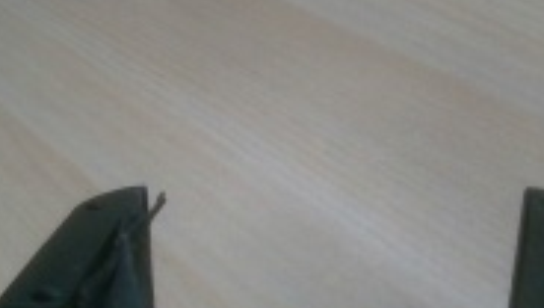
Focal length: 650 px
Looking through the camera, point (184, 102) is about 19.1 centimeters away.
In this image, the depth of point (217, 4) is roughly 21.1 centimeters.
Point (235, 155) appears at a camera distance of 17.5 centimeters.
Out of point (10, 22) and point (344, 34), closest to the camera is point (344, 34).
Along the camera's viewing axis, point (93, 262) is 7.4 centimeters out.
Point (480, 19) sits 18.1 centimeters from the camera.
A string stretched from point (235, 155) to point (184, 102) would measure 2.7 centimeters.
